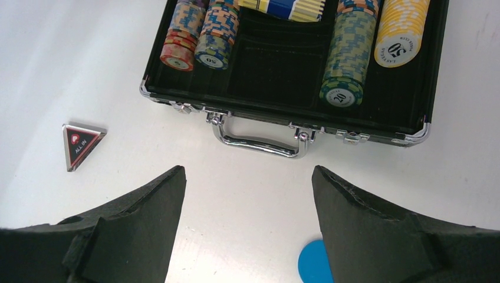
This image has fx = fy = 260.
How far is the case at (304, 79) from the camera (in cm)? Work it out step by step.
True size ≈ 30.1 cm
Edges: (142, 79), (437, 79)
Size in pixels = 437 − 142 = 295 px
Depth = focal length × true size ÷ size in pixels = 260 × 30.1 ÷ 295 = 26.5 cm
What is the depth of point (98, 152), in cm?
34.1
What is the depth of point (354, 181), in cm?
25.6
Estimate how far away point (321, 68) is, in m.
0.27
